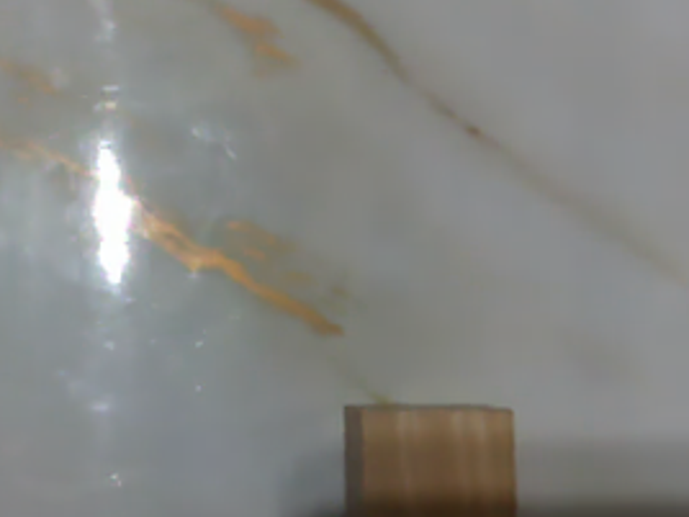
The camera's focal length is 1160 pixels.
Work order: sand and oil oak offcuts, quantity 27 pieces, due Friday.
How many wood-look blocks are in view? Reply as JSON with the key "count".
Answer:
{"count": 1}
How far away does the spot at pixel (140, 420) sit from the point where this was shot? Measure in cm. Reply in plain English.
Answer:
The range from the camera to the spot at pixel (140, 420) is 24.7 centimetres.
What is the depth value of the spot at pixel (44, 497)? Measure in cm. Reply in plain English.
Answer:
Measured from the camera, the spot at pixel (44, 497) is 24.2 centimetres away.
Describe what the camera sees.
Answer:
A pale grey, glossy surface with a marble look fills most of the view, crossed by orange and brown veins. A brown block with a wood-like grain sits at the bottom edge, partly cut off. A bright reflection of light shows on the left.
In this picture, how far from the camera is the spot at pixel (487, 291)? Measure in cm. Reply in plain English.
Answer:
The distance between the lens and the spot at pixel (487, 291) is 25.9 centimetres.
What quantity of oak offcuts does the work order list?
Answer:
27 pieces
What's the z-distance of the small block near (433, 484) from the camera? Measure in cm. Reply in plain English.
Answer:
The small block near (433, 484) is at a depth of 22.4 centimetres.
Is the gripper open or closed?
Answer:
I can't tell, because no gripper fingers can be clearly made out in the photo.
